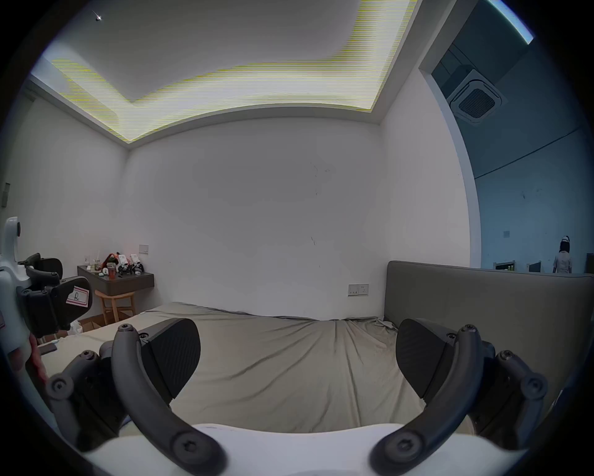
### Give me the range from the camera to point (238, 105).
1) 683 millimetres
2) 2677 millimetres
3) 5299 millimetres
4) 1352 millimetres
4

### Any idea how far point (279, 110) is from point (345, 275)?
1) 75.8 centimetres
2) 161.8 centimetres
2

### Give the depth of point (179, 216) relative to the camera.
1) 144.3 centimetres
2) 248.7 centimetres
1

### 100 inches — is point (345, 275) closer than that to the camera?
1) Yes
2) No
1

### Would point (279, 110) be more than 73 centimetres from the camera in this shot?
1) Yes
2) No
1

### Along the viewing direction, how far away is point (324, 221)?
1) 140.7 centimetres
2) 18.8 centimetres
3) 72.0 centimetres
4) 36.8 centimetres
1

